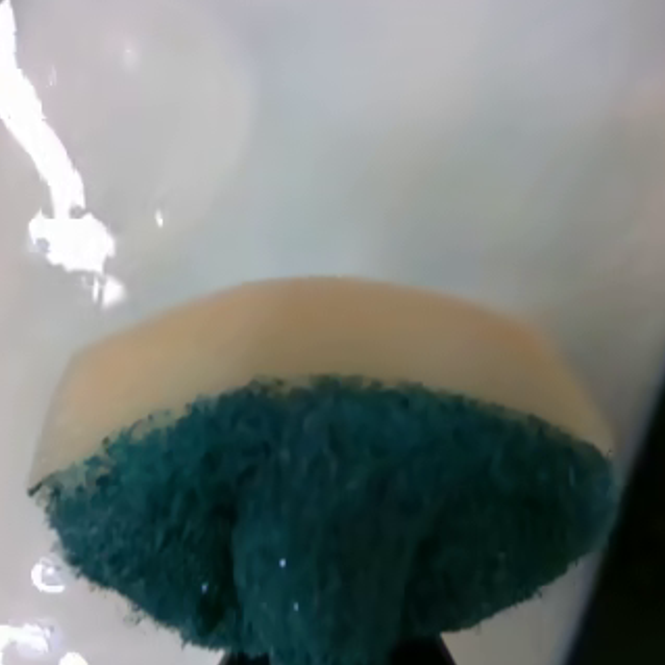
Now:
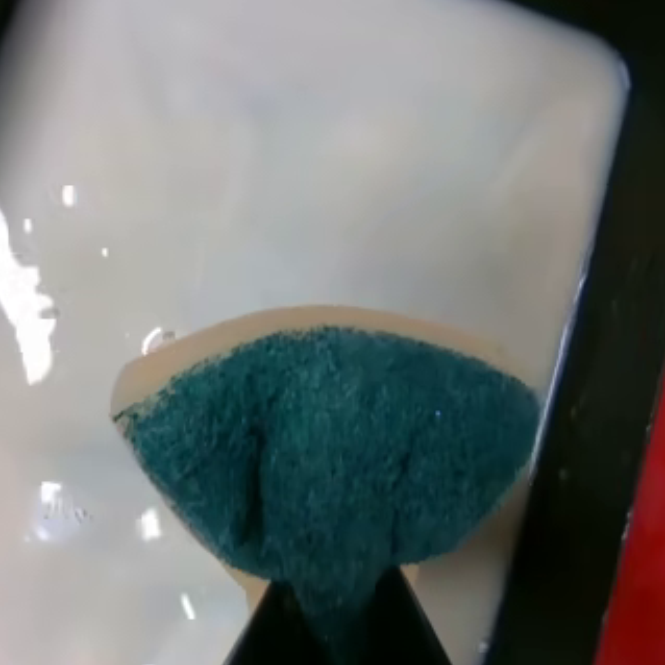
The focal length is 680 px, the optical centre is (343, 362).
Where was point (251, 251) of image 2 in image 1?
[273, 224]
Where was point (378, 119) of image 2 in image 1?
[441, 41]
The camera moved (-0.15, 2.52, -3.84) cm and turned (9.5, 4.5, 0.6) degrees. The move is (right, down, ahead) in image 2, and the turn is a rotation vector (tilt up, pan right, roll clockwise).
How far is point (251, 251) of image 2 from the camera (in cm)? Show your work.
In image 1: (273, 224)
Lens distortion: small
Corrected for the turn = (273, 224) rotated by (-9.5, -4.5, -0.6) degrees = (219, 339)
Parallax in y = 339 − 251 = 88 px
Pixels from centre = 339 − 362 = -23 px
Depth = (focal length × move down − pixels from centre × move ahead) ÷ parallax = (680 × 2.52 − (-23) × (-3.84)) ÷ 88 = (1713.6 − 88.32) ÷ 88 = 1625.28 ÷ 88 = 18.5 cm
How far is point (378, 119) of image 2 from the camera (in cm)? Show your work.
In image 1: (441, 41)
Lens distortion: small
Corrected for the turn = (441, 41) rotated by (-9.5, -4.5, -0.6) degrees = (380, 171)
Parallax in y = 171 − 119 = 52 px
Pixels from centre = 171 − 362 = -191 px
Depth = (focal length × move down − pixels from centre × move ahead) ÷ parallax = (680 × 2.52 − (-191) × (-3.84)) ÷ 52 = (1713.6 − 733.44) ÷ 52 = 980.16 ÷ 52 = 18.8 cm
